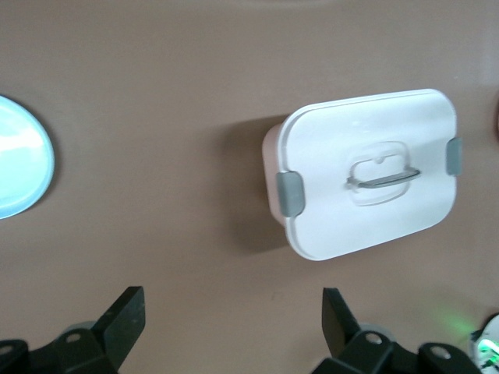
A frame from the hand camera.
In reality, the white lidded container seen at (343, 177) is 236 millimetres wide.
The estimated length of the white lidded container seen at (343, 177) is 337 millimetres.
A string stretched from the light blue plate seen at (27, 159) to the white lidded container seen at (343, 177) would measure 475 millimetres.
